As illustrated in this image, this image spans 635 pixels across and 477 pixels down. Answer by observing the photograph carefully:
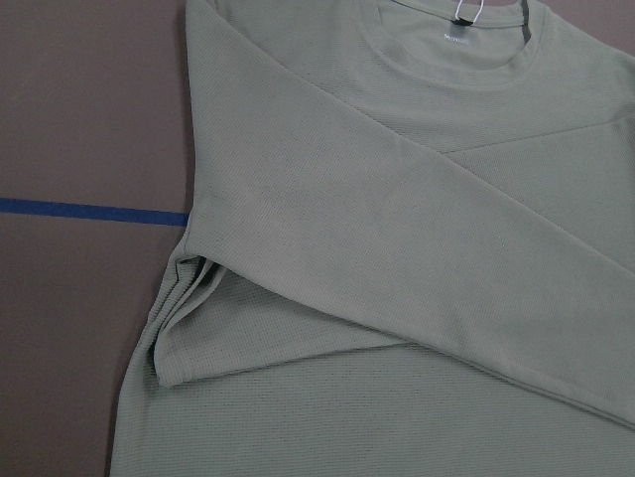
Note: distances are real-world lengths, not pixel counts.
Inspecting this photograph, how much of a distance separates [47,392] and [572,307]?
0.393 metres

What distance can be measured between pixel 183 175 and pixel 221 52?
113 millimetres

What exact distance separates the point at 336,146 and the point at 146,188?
0.151 meters

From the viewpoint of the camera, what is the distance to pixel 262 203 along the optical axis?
342 mm

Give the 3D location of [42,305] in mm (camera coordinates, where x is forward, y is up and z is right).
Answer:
(295, -41, -177)

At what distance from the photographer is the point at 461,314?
35.6 cm

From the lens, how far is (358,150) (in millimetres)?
379

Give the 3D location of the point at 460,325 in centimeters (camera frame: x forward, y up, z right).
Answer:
(35.3, -6.4, 10.9)

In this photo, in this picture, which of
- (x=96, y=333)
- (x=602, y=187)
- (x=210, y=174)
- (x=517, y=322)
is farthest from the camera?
(x=602, y=187)

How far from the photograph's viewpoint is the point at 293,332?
323mm

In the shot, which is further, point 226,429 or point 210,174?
point 210,174

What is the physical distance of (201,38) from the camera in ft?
1.233

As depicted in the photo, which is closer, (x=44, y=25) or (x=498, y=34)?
(x=44, y=25)

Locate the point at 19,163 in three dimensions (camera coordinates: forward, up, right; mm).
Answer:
(317, 54, -206)

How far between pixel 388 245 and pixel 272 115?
5.50 inches

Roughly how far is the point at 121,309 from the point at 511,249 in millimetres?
303

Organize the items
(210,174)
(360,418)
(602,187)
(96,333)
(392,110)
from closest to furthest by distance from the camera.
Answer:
1. (96,333)
2. (360,418)
3. (210,174)
4. (392,110)
5. (602,187)

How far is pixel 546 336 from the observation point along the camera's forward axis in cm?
36.9

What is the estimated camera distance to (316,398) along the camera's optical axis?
31.7 cm

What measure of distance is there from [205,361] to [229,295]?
0.047 meters

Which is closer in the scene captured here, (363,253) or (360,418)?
(360,418)

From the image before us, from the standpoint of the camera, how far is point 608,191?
1.416ft

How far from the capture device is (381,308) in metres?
0.340
